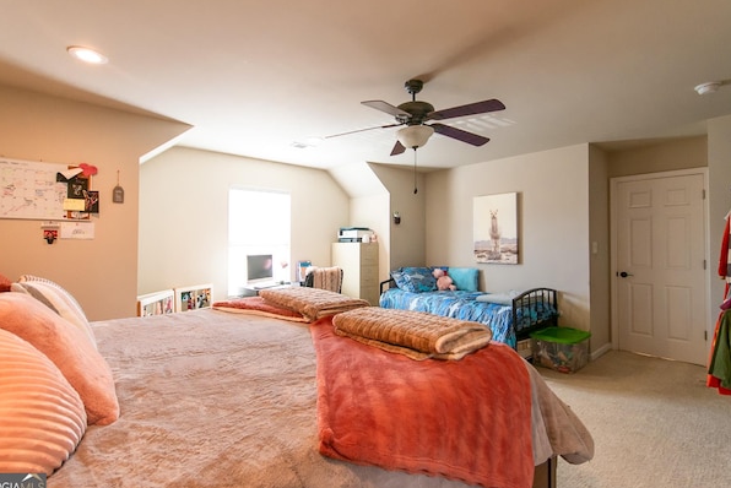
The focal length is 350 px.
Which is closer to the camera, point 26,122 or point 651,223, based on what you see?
point 26,122

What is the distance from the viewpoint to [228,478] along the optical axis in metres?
0.73

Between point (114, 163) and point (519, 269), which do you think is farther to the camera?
point (519, 269)

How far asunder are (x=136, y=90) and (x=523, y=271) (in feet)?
14.4

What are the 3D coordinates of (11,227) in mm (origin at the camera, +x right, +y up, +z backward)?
(-2562, 122, -2528)

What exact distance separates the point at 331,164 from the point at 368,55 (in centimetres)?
307

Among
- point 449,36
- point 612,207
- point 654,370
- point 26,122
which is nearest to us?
point 449,36

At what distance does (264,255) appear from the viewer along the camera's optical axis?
471cm

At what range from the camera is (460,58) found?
2131 millimetres

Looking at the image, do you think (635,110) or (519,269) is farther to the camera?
(519,269)

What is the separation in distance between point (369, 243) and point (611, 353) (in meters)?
3.28

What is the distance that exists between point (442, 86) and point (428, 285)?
2991 millimetres

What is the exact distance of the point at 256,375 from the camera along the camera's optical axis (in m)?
1.26

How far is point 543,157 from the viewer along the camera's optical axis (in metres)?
4.28

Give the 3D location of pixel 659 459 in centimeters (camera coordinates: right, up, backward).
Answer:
(174, -128, -216)

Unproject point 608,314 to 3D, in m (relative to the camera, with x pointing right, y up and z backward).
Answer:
(2.97, -0.86, -4.39)

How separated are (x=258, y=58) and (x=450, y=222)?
3.86 metres

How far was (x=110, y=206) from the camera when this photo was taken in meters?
2.93

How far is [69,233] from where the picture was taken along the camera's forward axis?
8.98ft

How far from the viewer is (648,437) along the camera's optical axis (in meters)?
2.40

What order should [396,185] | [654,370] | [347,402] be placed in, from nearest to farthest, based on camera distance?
1. [347,402]
2. [654,370]
3. [396,185]

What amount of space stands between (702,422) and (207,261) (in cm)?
476

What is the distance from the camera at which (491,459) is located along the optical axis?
110 cm
